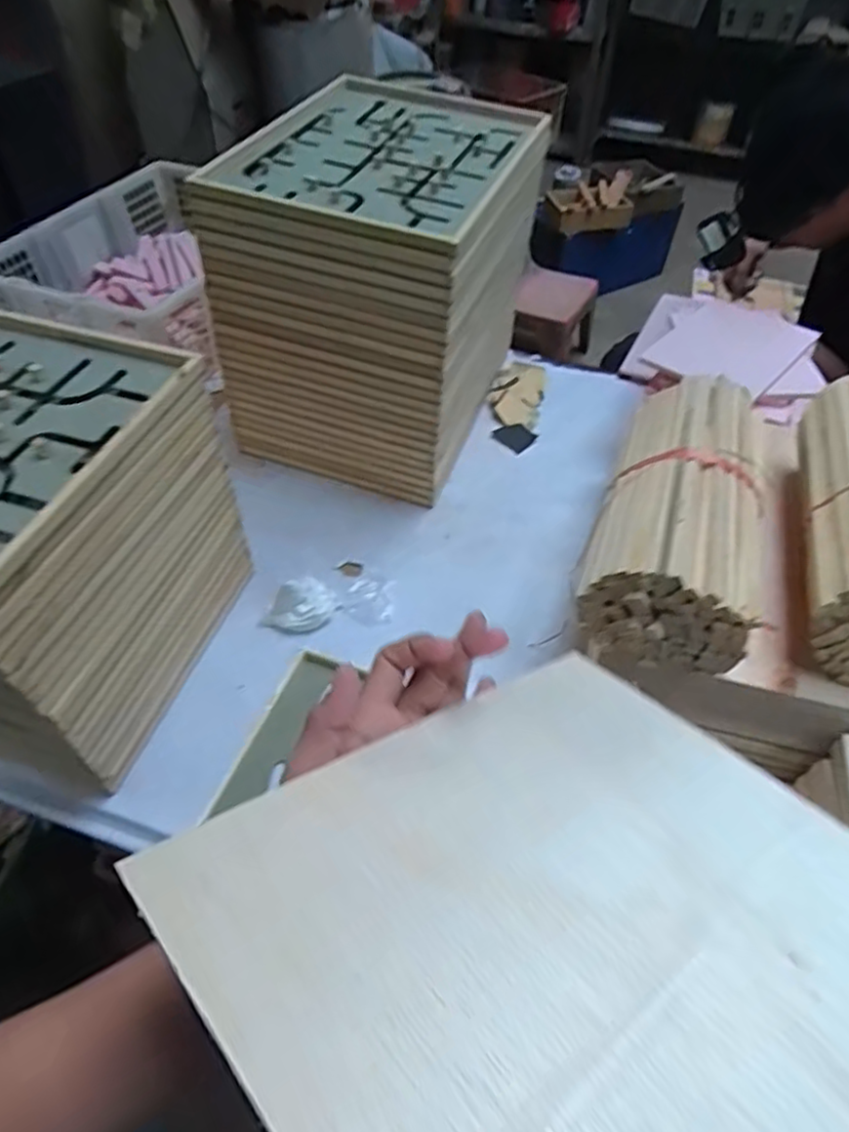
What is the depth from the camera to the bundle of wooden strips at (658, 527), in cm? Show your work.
Edge pixels: (695, 377), (667, 669)
True span across the line of sight ≈ 28.2 cm
Apparent span = √((695 - 667)² + (669 - 377)²) = 293 px
Focal length ≈ 680 px
Depth = focal length · true span / apparent span = 680 · 28.2 / 293 = 65.4 cm
